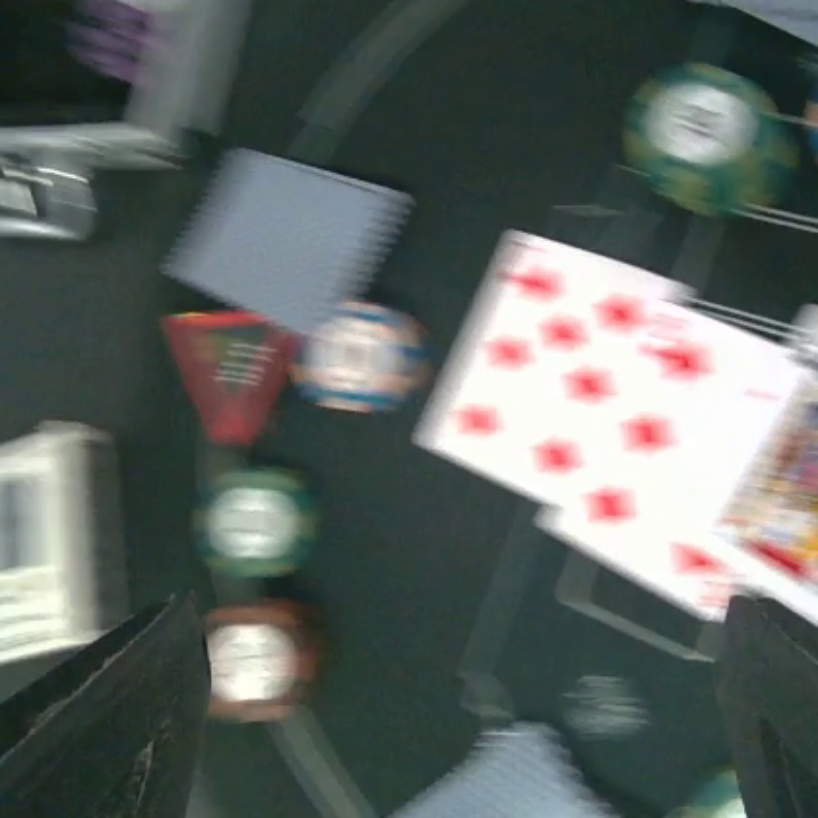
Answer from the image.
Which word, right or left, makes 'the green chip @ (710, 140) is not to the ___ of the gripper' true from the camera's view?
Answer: left
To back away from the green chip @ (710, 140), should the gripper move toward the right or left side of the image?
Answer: left
